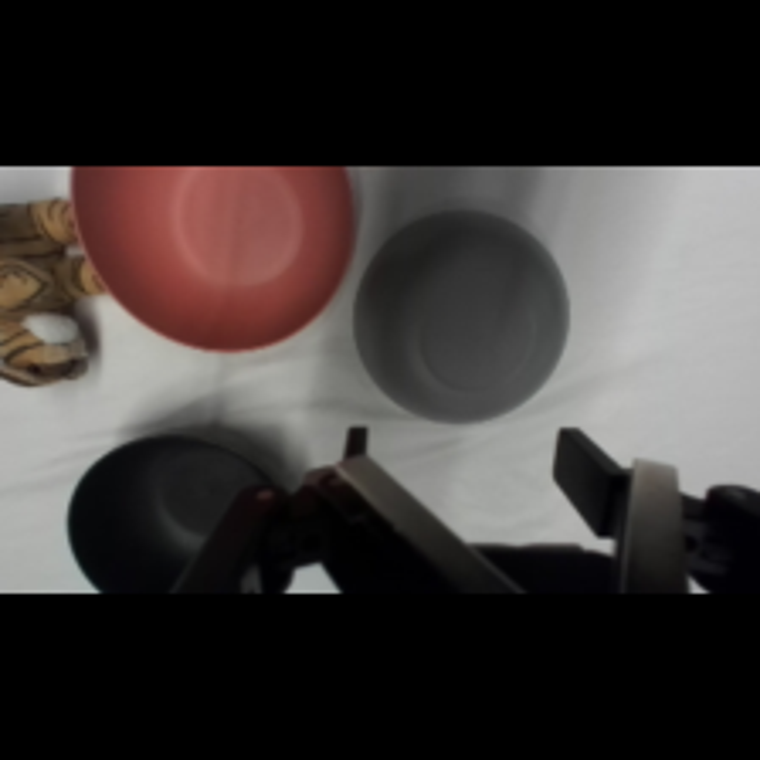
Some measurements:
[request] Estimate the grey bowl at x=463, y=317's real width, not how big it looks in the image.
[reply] About 151 mm, judging by the image.
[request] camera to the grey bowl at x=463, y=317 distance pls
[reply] Looks like 276 mm.
